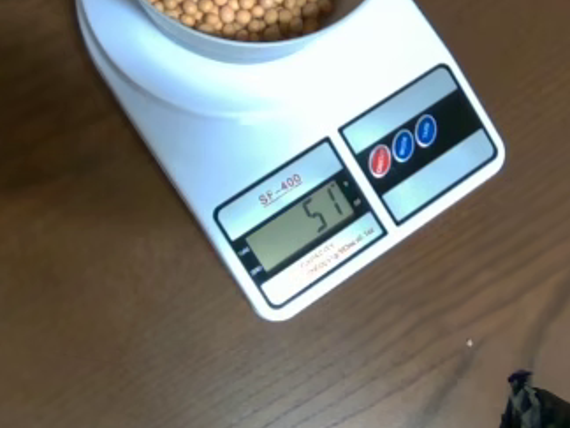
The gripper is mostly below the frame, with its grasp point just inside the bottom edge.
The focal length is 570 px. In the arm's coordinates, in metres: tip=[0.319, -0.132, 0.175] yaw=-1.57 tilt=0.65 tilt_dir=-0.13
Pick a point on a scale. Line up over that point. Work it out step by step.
Scale: pixel (321, 147)
Going straight down, the gripper lands at: (196, 358)
Offset right in the image ≈ 0.056 m
Offset up in the image ≈ 0.099 m
Image right, in the arm's axes = (cos(yaw), sin(yaw)) = (cos(-1.57), sin(-1.57)) = (0.001, -1.000)
Image up, in the arm's axes = (-sin(yaw), cos(yaw)) = (1.000, 0.001)
Move = offset right × image right + offset up × image up = 0.056 × (0.001, -1.000) + 0.099 × (1.000, 0.001) = (0.099, -0.056) m
Target = tip + move = (0.319, -0.132) + (0.099, -0.056) = (0.418, -0.188) m
Distance to move = √(0.099² + (-0.056)²) = 0.114 m
Lined up to begin with (within 0.02 m)? 0.114 ≥ 0.02, so no
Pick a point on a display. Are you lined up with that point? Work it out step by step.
Display: pixel (321, 210)
Going straight down, the gripper lands at: (196, 358)
Offset right in the image ≈ 0.057 m
Offset up in the image ≈ 0.070 m
Image right, in the arm's axes = (cos(yaw), sin(yaw)) = (cos(-1.57), sin(-1.57)) = (0.001, -1.000)
Image up, in the arm's axes = (-sin(yaw), cos(yaw)) = (1.000, 0.001)
Move = offset right × image right + offset up × image up = 0.057 × (0.001, -1.000) + 0.070 × (1.000, 0.001) = (0.070, -0.057) m
Target = tip + move = (0.319, -0.132) + (0.070, -0.057) = (0.389, -0.189) m
Distance to move = √(0.070² + (-0.057)²) = 0.090 m
Lined up (within 0.02 m)? 0.090 ≥ 0.02, so no
